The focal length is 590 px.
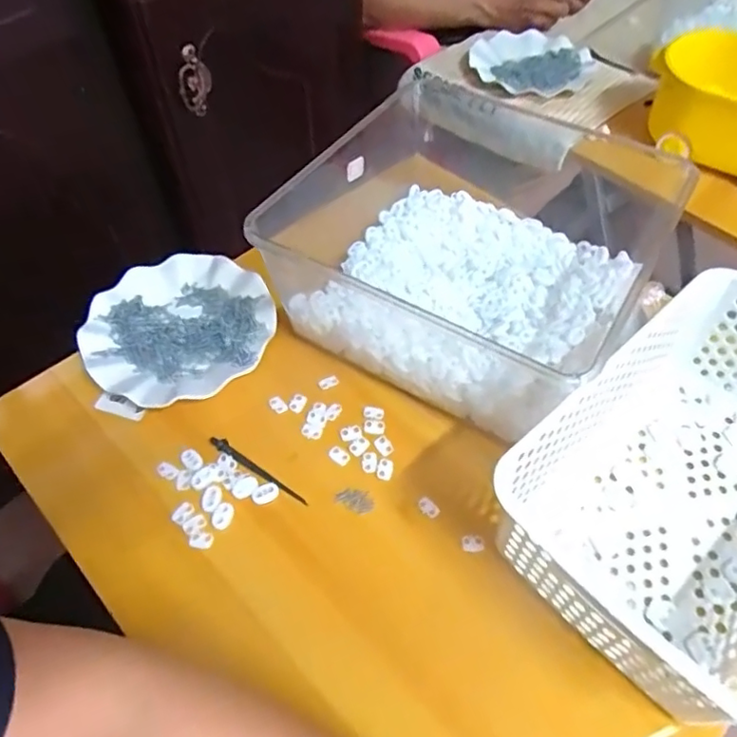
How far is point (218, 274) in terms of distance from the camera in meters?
0.624

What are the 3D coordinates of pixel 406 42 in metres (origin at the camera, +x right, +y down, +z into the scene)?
(0.065, -0.550, 0.993)

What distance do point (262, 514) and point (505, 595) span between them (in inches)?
7.92

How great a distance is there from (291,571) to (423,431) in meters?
0.165

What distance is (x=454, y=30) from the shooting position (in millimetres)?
993

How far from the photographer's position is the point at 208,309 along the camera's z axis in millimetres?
613

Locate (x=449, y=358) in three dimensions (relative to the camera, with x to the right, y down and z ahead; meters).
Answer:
(0.072, -0.009, 0.525)

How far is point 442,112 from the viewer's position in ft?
2.914

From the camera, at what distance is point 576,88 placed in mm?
859

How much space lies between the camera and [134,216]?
2.952 feet

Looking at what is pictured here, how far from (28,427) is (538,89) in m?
0.881

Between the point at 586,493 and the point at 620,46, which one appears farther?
the point at 620,46

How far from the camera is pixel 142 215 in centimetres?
91.0

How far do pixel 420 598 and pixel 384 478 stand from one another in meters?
0.101

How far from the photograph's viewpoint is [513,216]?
0.653 meters

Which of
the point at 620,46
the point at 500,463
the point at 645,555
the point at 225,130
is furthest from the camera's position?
the point at 620,46

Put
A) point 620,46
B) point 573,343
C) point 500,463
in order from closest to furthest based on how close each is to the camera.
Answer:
point 500,463 → point 573,343 → point 620,46

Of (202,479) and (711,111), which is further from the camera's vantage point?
(711,111)

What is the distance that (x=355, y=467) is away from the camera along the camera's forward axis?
0.508 meters

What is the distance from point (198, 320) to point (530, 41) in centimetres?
71.9

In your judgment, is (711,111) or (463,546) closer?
(463,546)

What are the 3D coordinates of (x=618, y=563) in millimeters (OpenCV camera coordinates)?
(193, 151, 455)

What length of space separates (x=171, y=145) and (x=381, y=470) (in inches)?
24.42
